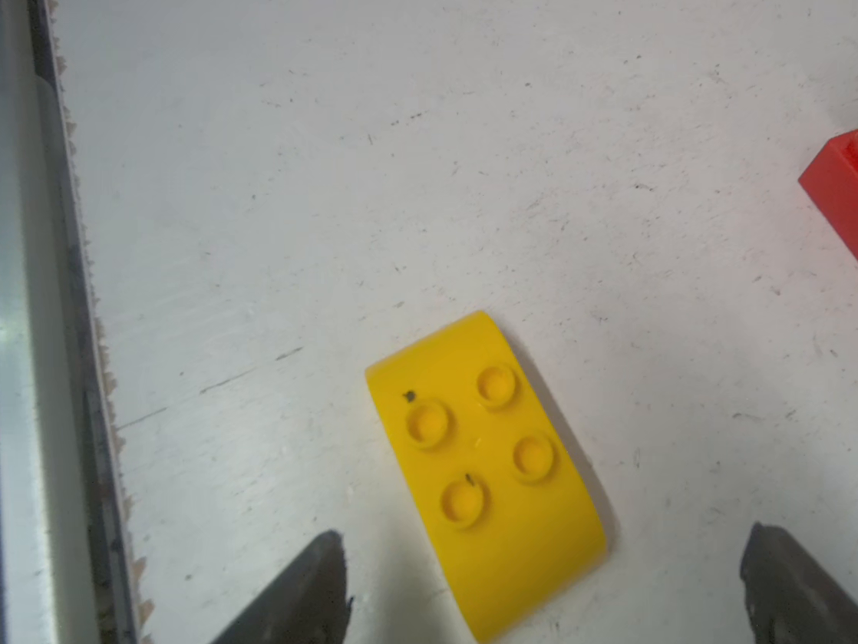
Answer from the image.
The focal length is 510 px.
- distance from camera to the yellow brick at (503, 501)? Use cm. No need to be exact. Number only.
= 10
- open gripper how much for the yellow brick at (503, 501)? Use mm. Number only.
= 31
